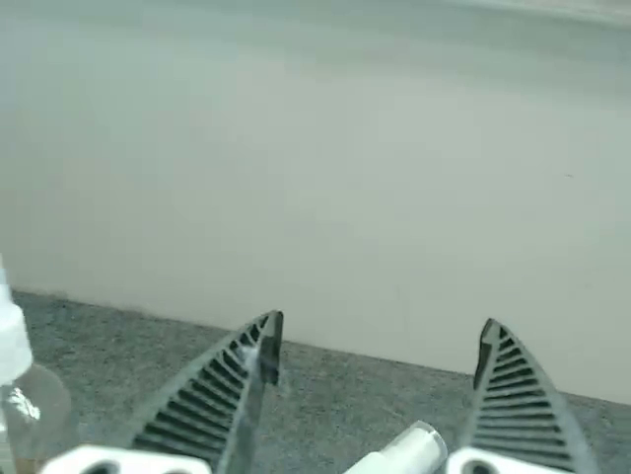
<question>From the camera's point of view, is the surface at (15, 356) more than 200 millimetres away?</question>
<answer>no</answer>
<question>What is the depth value of the surface at (427, 293)? Say it as you would aloud.</question>
<answer>three hundred fourteen millimetres</answer>
<question>Find the distance between the surface at (39, 45) and the camera. Say it as you would aloud.</question>
<answer>two hundred ninety-six millimetres</answer>
<question>If I'm looking through this camera, how far away is the surface at (545, 42)? Say it as you would aloud.</question>
<answer>two hundred fifty millimetres</answer>
<question>Give the 3D distance separating the surface at (15, 356) and the surface at (453, 277). Say it as you would aloud.</question>
<answer>two hundred fifty-five millimetres</answer>
